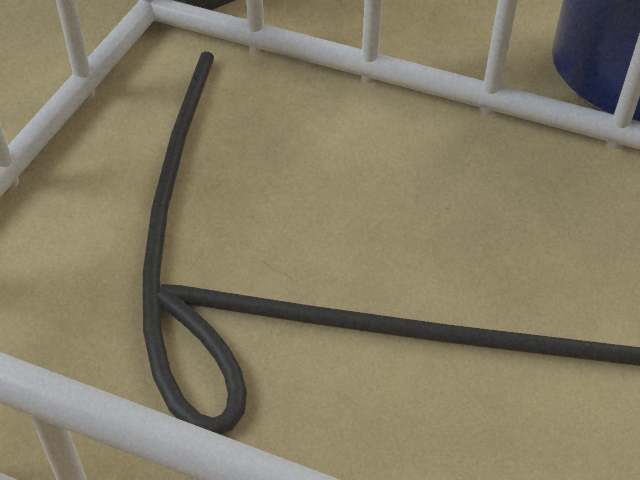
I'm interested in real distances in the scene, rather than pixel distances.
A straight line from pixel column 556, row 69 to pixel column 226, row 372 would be 7.1 in long.
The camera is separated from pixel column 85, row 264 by 12.2 in.
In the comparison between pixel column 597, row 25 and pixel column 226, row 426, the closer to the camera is pixel column 226, row 426.
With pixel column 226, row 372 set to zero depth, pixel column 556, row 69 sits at 3.6 in.
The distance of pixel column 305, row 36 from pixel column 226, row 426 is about 6.6 in.
